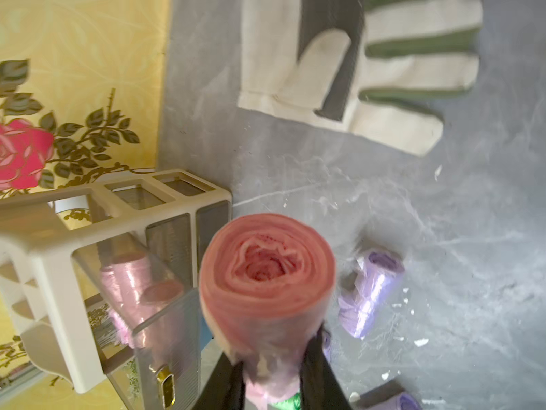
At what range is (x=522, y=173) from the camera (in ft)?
0.619

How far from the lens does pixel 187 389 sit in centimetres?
25.1

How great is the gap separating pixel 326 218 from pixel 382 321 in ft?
0.450

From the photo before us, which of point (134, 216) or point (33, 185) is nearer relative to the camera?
point (134, 216)

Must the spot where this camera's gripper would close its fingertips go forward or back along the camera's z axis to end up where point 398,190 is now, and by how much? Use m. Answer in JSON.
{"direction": "forward", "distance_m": 0.151}

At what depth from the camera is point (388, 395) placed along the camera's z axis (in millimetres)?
311

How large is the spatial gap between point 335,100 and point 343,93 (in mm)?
11

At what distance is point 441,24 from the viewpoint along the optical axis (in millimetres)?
189

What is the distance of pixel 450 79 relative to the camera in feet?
0.625

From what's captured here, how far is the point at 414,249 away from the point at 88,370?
0.411 meters

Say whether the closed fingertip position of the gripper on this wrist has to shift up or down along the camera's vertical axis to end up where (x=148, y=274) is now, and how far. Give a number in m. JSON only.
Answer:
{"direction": "down", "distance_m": 0.021}

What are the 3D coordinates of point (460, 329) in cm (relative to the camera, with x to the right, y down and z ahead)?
(19.3, 12.0, 24.2)

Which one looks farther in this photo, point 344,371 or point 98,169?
point 98,169

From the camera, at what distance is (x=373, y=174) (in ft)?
0.841

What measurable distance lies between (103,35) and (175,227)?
0.327 meters

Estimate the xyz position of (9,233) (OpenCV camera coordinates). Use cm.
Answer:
(-26.7, 2.7, 22.7)

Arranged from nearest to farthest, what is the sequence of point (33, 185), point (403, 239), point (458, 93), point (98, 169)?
point (458, 93) < point (403, 239) < point (33, 185) < point (98, 169)

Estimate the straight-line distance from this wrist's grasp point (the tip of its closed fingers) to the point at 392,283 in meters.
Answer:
0.197

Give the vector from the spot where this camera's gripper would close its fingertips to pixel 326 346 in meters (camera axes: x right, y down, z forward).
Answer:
(0.080, 0.144, 0.247)

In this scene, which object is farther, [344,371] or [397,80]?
[344,371]

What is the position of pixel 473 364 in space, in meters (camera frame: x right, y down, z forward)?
(0.207, 0.154, 0.242)

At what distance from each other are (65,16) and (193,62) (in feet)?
0.600

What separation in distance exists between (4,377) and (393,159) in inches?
40.24

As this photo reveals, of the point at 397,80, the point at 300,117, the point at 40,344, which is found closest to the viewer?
the point at 397,80

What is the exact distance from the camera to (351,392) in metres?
0.349

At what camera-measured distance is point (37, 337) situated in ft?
1.093

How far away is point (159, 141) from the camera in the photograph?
51.5 centimetres
